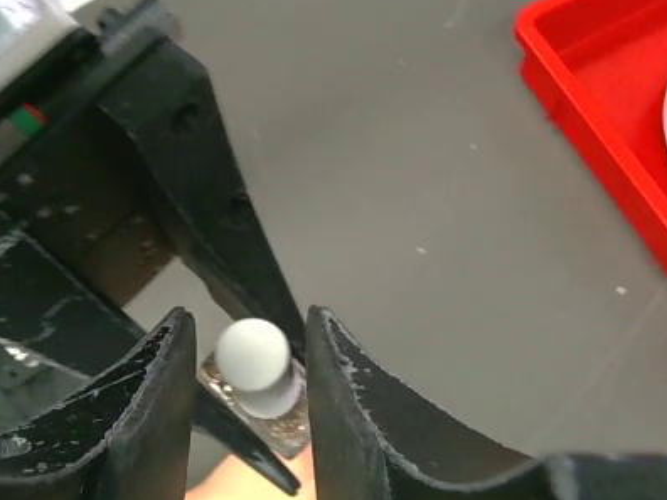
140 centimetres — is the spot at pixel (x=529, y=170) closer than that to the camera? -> yes
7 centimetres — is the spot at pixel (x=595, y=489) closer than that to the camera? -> yes
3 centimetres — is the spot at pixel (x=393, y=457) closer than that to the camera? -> no
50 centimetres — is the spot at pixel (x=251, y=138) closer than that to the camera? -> no
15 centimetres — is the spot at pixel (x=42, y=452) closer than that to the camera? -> yes
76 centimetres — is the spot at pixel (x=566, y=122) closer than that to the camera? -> yes
